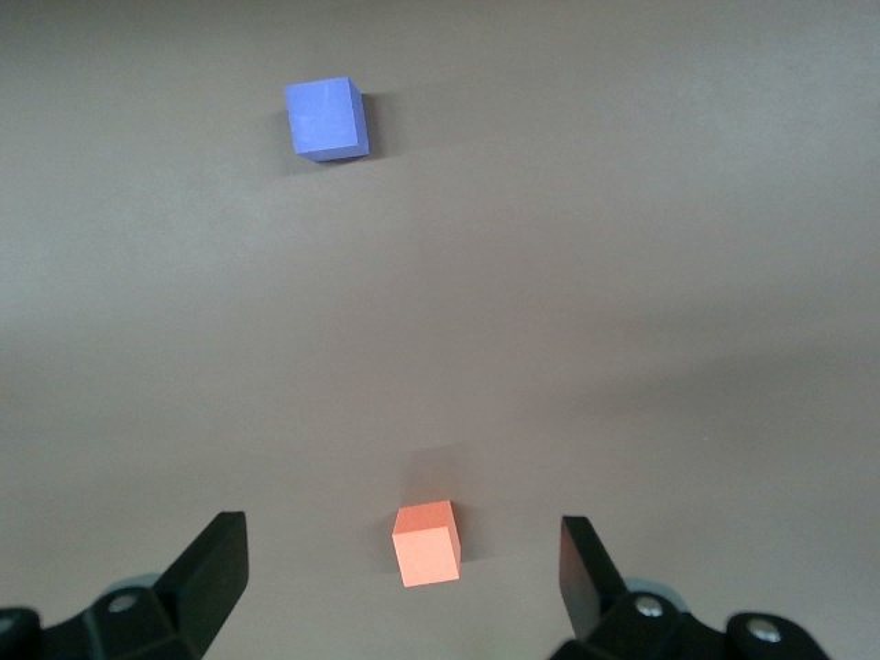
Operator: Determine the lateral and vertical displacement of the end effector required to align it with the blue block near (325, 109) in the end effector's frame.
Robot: left 3.7 in, up 8.8 in
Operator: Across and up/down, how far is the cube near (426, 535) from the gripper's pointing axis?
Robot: left 0.1 in, down 7.9 in
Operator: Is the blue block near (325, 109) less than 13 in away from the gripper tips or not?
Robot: no
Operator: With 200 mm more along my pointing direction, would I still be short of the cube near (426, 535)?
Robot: yes
